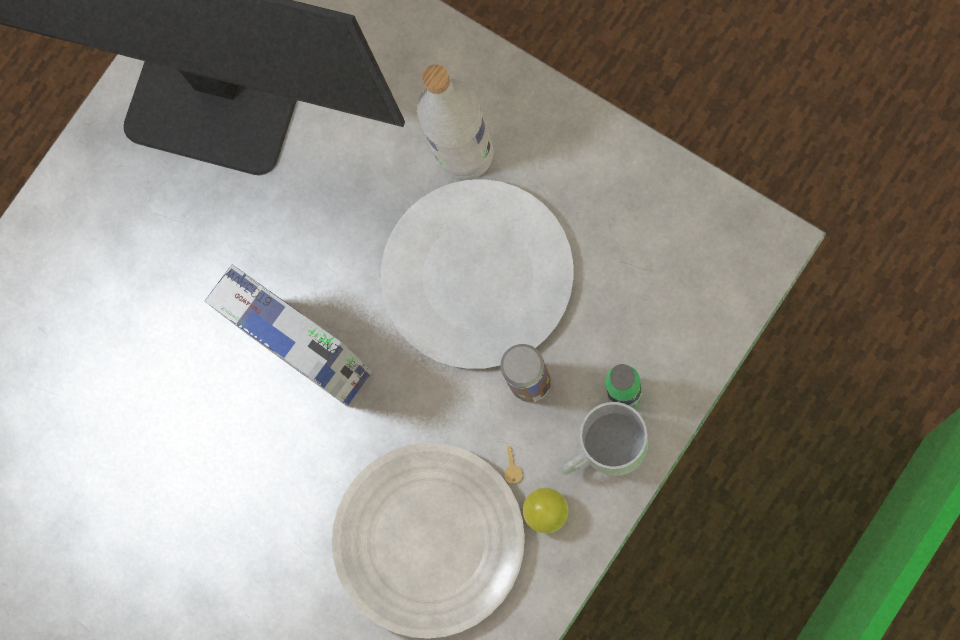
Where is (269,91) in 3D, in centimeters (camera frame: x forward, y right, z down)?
(213.0, -26.6, -28.9)

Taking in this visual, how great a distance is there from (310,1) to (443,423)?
61.1 cm

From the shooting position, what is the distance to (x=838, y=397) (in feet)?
9.79

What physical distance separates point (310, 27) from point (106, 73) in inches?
23.19

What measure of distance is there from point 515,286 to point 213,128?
1.523ft

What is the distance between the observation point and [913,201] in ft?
9.97

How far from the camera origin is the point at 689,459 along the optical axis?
299.1cm

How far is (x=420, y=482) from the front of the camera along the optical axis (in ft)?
7.04

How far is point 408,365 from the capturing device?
218.2 cm

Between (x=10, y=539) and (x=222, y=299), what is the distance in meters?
0.48

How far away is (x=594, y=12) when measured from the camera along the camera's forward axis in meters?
3.17

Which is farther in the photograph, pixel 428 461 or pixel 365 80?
pixel 428 461

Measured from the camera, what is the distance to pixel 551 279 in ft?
7.13

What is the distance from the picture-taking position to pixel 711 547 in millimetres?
2957

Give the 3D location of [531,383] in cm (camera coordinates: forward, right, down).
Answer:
(202.7, 6.2, 7.6)

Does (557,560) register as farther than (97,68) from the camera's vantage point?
No

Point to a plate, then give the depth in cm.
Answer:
(428, 540), 213.1 cm

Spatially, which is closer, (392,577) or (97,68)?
(392,577)
